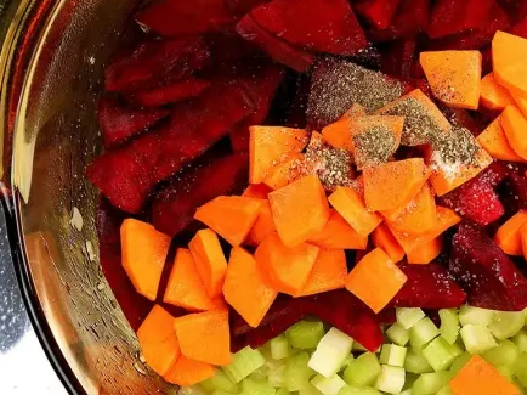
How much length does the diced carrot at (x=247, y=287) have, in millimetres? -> 26
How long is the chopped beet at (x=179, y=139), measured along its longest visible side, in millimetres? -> 72
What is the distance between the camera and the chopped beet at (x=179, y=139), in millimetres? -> 433
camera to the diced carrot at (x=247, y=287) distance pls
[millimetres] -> 422
